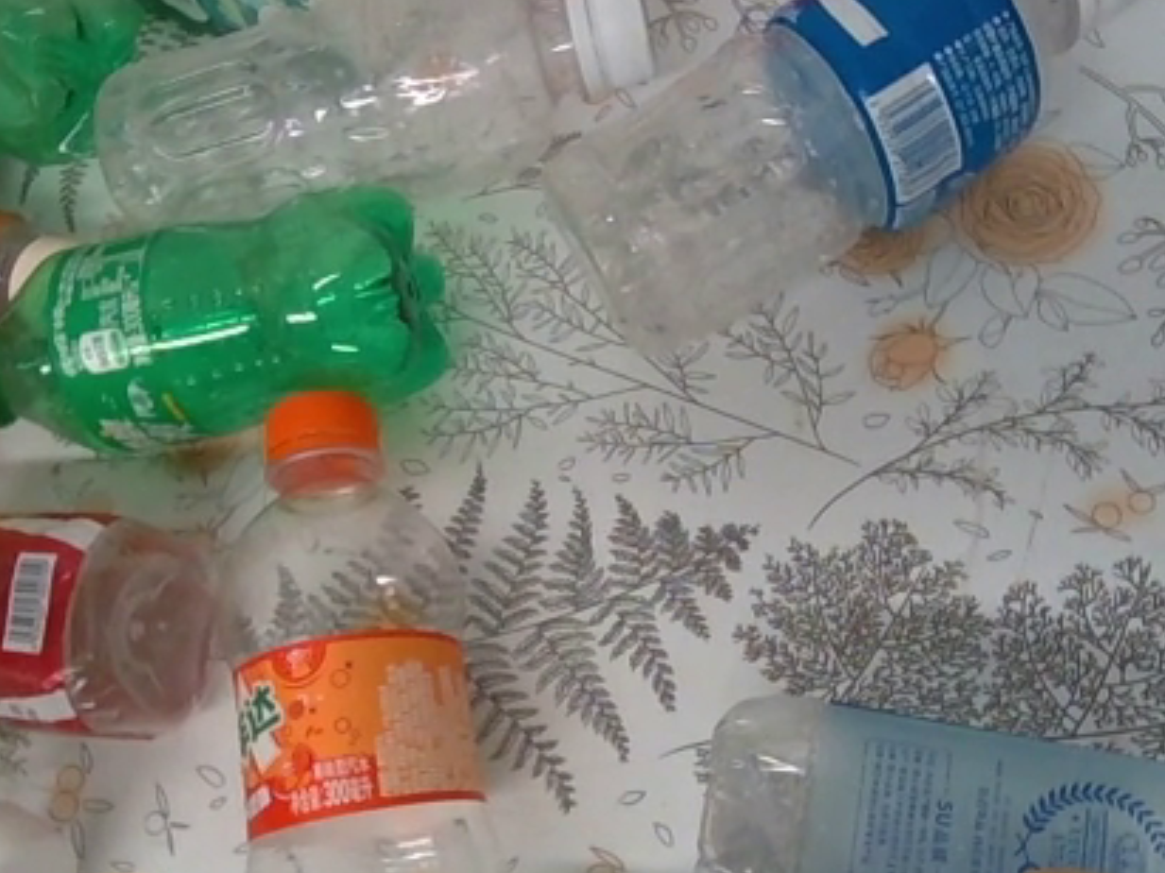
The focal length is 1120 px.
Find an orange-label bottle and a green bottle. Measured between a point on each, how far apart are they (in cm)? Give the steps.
Orange-label bottle: at (358, 724), depth ≈ 25.3 cm
Green bottle: at (157, 341), depth ≈ 29.7 cm
Offset in the image plane ≈ 11.3 cm
Depth offset = 29.7 - 25.3 = 4.4 cm
Straight-line distance = √(offset in the image plane² + depth offset²) = √(11.3² + 4.4²) = 12.1 cm
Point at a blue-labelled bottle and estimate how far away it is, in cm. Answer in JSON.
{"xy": [843, 117], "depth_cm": 27.1}
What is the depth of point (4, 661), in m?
0.278
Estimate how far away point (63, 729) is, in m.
0.286
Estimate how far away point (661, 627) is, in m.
0.302
